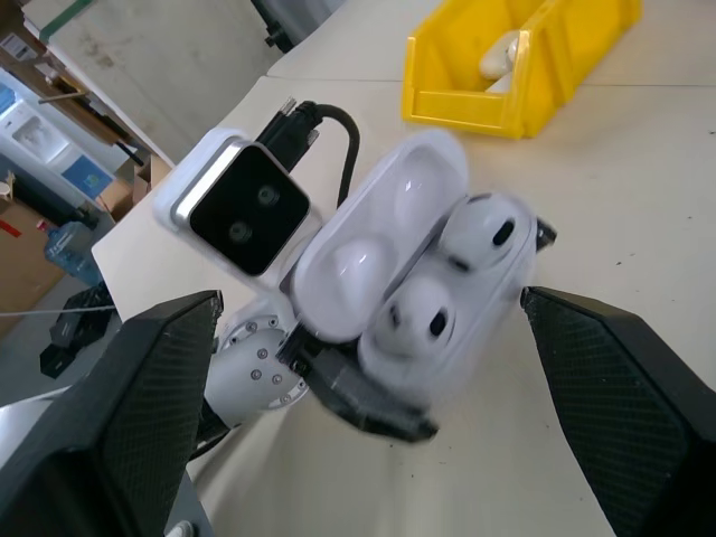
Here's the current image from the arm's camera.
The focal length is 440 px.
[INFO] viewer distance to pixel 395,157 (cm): 11.0
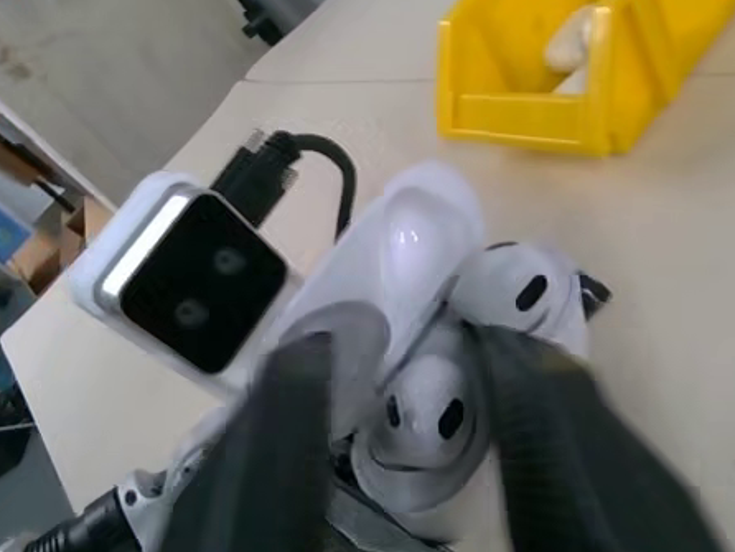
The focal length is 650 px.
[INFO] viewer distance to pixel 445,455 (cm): 11.0
